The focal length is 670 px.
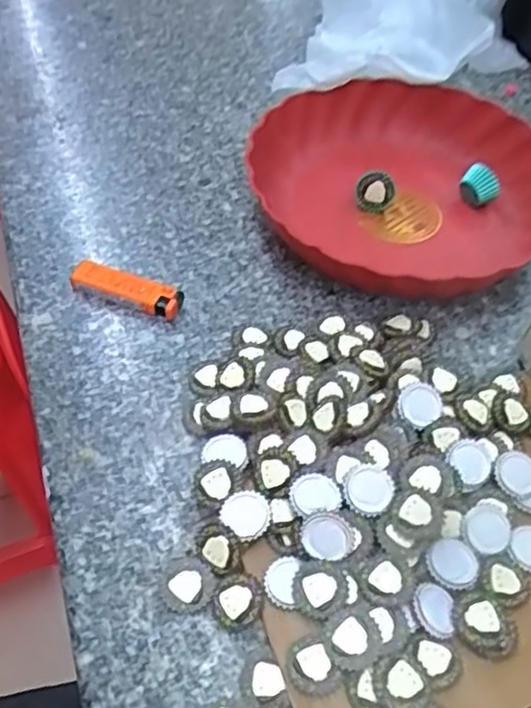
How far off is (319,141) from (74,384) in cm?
30.6

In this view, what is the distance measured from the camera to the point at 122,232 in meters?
0.53

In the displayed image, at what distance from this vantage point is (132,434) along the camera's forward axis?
0.42 metres

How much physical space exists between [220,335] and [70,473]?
0.455 ft

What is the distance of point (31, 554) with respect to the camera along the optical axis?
95.8cm

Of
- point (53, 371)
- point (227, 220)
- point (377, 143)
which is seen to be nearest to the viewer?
point (53, 371)

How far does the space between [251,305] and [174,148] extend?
7.69 inches

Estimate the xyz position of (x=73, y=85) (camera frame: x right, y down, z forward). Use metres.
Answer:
(-0.182, -0.254, 0.656)

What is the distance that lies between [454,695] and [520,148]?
0.43 meters

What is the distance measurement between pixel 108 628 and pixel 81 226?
0.31 m

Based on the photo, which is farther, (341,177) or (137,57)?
(137,57)

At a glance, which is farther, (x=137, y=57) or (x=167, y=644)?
(x=137, y=57)

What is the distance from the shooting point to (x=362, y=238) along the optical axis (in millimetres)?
535

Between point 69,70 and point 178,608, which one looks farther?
point 69,70

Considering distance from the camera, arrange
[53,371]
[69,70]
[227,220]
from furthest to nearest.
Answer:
[69,70] → [227,220] → [53,371]

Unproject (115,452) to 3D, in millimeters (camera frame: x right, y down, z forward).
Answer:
(-91, 60, 409)

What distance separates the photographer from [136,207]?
551 mm

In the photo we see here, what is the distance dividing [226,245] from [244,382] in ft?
0.48

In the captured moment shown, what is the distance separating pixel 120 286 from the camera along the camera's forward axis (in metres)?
0.48

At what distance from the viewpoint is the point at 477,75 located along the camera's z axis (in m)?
0.69

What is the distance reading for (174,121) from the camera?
625 millimetres

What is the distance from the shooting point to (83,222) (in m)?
0.54

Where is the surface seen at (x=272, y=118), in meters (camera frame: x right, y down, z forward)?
(0.006, -0.191, 0.558)
